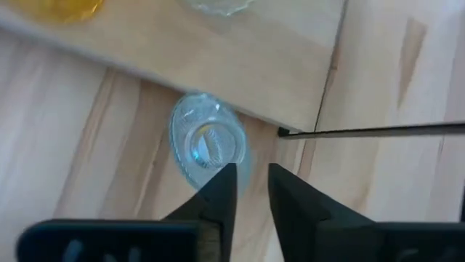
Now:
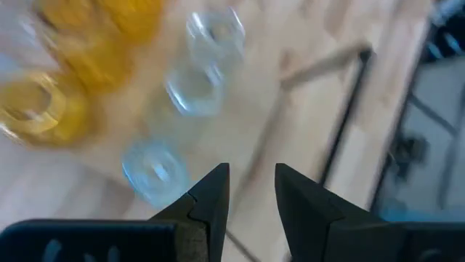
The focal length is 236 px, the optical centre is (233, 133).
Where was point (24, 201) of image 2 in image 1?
[23, 126]
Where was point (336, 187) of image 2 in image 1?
[433, 66]
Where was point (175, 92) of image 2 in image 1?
out of view
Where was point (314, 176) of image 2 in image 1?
[406, 53]
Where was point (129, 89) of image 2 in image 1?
out of view
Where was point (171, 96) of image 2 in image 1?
out of view
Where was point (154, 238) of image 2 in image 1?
on the gripper
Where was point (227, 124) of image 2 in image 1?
out of view
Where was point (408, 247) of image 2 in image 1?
on the gripper
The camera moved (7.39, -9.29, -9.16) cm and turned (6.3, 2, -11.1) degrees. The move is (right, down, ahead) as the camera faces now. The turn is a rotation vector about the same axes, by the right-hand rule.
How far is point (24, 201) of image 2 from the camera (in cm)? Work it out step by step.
Same point in image 1: (23, 126)
Lens distortion: small
Without the rotation = (23, 126) rotated by (-6.3, -2, 11.1) degrees = (12, 110)
Disparity in y = 110 - 201 = -91 px
Pixels from centre = 110 - 133 = -23 px
Depth = (focal length * move down - pixels from centre * move ahead) / disparity = (236 * (-9.29) - (-23) * (-9.16)) / (-91) = (-2192.44 - 210.68) / (-91) = -2403.12 / (-91) = 26.4 cm
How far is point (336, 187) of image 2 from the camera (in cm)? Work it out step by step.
Same point in image 1: (433, 66)
Lens distortion: small
Without the rotation = (433, 66) rotated by (-6.3, -2, 11.1) degrees = (423, 131)
Disparity in x = 423 - 336 = 87 px
Pixels from centre = 423 - 233 = 190 px
Depth = (focal length * move right - pixels from centre * move ahead) / disparity = (236 * 7.39 - 190 * (-9.16)) / 87 = (1744.04 - (-1740.4)) / 87 = 3484.44 / 87 = 40.1 cm
